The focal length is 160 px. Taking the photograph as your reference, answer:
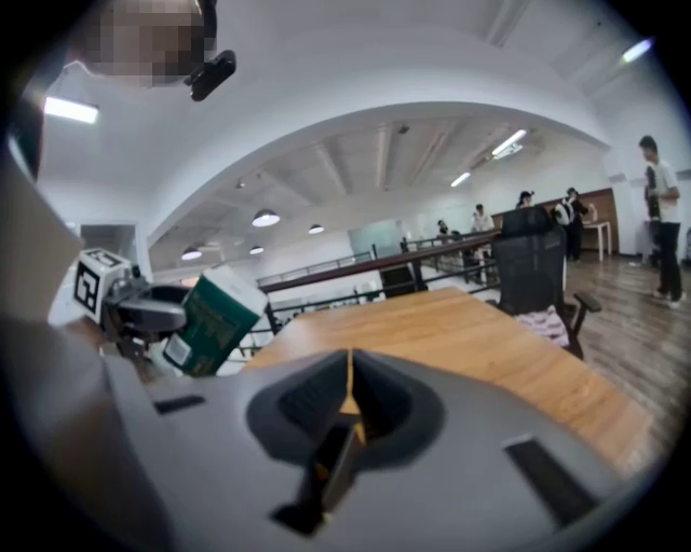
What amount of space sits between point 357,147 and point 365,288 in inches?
183.67

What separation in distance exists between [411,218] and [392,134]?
2949mm

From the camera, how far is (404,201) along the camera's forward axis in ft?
17.548

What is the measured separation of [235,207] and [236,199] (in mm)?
420

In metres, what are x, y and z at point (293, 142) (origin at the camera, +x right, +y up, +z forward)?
(-0.480, 1.070, 1.111)

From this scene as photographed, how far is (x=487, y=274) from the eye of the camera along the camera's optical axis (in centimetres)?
227.2

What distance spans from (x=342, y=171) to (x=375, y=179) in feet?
4.278

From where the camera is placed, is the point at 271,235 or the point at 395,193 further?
the point at 271,235

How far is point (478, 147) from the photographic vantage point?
10.175 ft

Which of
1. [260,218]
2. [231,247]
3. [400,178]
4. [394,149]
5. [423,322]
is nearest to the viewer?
[423,322]

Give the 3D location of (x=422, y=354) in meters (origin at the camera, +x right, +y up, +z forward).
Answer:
(0.202, -0.235, 0.403)

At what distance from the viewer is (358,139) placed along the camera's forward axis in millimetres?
3139

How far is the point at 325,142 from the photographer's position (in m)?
3.032

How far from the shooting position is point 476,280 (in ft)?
7.932

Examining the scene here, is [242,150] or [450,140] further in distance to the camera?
[450,140]

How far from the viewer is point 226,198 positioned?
12.039 feet

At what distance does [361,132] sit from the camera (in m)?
2.880

